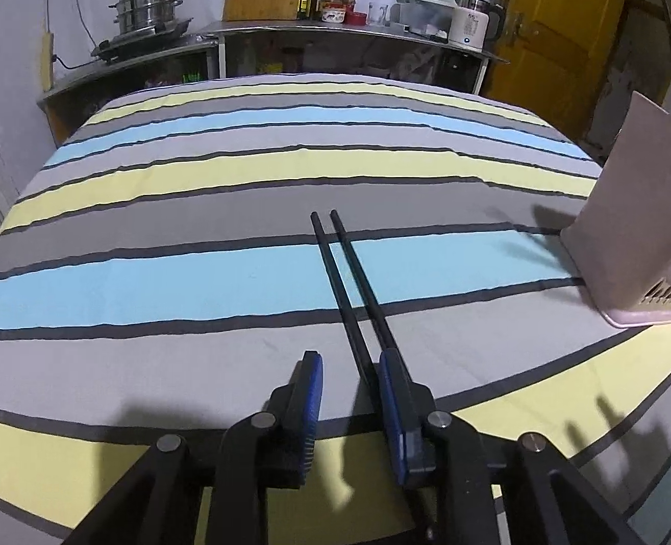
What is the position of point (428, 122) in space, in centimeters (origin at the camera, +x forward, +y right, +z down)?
(30.6, 10.0, -16.6)

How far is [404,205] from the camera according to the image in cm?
20.1

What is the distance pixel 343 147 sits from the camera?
0.246 metres

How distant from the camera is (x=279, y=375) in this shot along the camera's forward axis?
0.124m

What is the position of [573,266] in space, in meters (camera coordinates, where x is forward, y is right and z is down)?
(0.185, 0.177, -0.006)

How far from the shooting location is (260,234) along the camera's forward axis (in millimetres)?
174

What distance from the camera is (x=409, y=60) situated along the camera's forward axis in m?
1.202

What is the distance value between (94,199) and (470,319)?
0.896 feet

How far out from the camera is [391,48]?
1.162m

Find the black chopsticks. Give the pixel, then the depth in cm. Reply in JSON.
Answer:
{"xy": [339, 291], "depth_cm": 15.4}

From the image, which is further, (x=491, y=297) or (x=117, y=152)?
(x=117, y=152)

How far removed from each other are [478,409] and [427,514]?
5.2 centimetres

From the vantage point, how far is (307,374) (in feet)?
0.343

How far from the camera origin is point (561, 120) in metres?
1.318

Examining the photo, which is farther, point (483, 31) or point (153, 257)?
point (483, 31)

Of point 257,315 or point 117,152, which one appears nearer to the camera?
point 257,315

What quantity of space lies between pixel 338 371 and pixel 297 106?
28.5 centimetres

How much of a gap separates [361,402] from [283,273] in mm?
74

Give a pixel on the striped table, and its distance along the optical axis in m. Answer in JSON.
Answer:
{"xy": [202, 290], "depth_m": 0.147}
